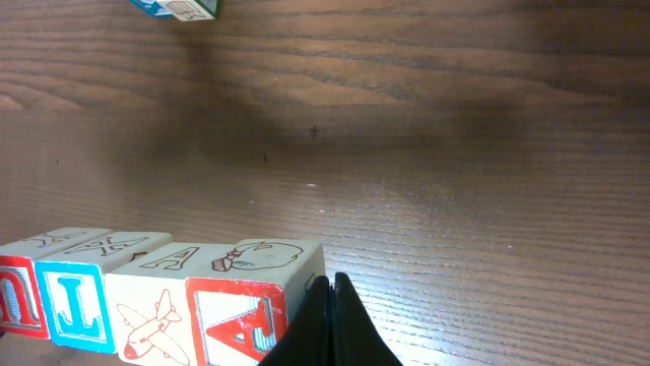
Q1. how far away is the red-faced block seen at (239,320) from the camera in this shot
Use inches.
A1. About 3.3in

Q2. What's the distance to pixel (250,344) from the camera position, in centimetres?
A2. About 8.4cm

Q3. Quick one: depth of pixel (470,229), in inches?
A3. About 7.1in

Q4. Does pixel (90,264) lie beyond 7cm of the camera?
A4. Yes

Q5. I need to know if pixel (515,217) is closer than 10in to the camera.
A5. Yes

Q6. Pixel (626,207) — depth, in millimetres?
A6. About 159mm

